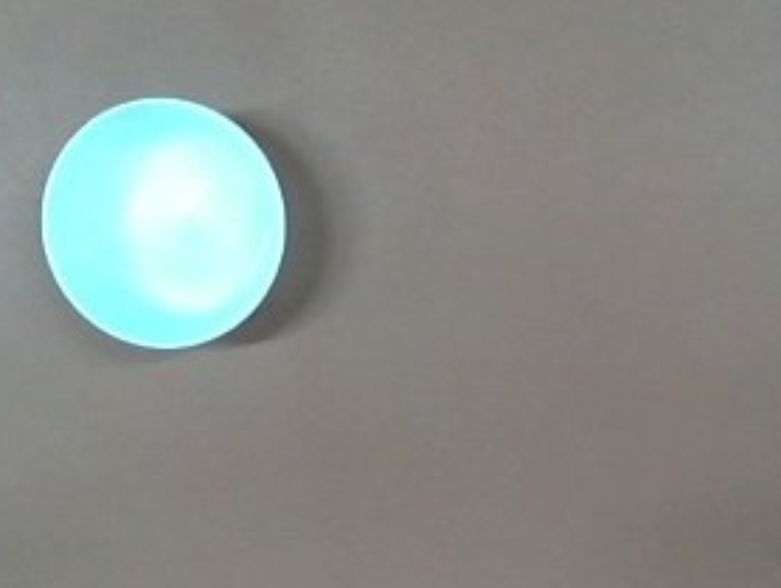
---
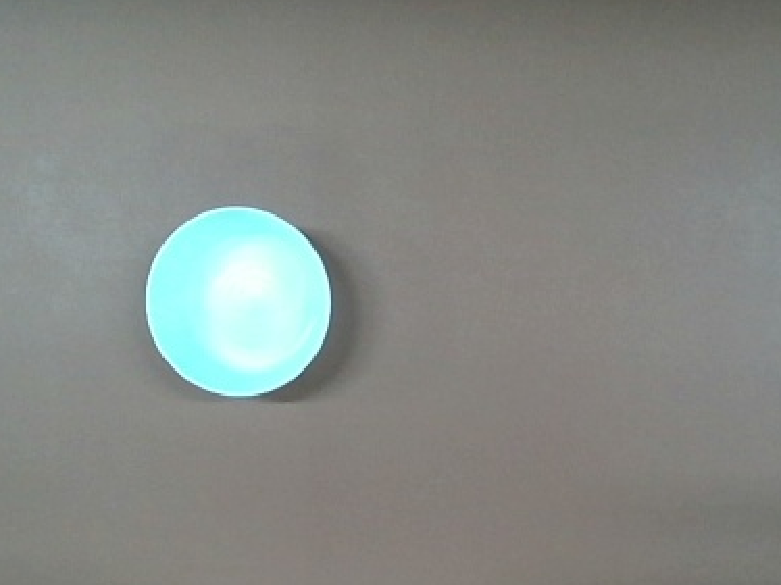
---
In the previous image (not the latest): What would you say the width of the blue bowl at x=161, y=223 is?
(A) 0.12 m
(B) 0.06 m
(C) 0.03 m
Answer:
A
